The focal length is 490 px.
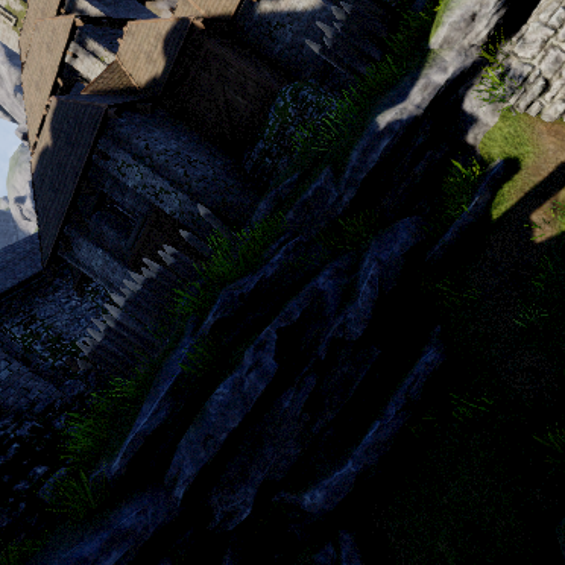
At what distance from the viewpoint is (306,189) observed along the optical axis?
10.6 m

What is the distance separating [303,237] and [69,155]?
35.6 feet

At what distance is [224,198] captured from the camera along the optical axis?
15.5 meters

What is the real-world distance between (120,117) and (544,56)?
38.0 feet

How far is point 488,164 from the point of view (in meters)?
9.94

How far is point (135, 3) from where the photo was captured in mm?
27595

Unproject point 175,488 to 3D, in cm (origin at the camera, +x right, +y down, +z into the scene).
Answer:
(-160, 309, 781)

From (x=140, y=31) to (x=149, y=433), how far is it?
619 inches

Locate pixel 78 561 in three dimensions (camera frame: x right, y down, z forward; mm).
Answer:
(-2862, 3905, 7453)

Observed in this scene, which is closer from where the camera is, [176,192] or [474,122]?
[474,122]

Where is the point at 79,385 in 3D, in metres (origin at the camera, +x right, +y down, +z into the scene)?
(-4.62, 2.29, 11.74)

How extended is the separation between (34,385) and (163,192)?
708 centimetres

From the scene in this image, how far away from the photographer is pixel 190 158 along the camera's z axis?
16.2m

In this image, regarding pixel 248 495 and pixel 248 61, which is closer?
pixel 248 495

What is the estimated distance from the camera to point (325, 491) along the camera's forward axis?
26.3ft

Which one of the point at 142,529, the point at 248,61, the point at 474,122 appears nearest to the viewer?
the point at 142,529

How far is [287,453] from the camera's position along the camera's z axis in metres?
8.08

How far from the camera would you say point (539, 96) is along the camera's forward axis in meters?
9.16

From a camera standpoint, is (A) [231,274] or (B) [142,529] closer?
(B) [142,529]

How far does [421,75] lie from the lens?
9.63 m

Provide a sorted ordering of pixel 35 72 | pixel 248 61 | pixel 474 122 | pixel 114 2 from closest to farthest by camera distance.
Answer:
1. pixel 474 122
2. pixel 248 61
3. pixel 35 72
4. pixel 114 2

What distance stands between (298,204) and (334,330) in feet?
11.0

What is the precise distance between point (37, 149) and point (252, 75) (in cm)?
885
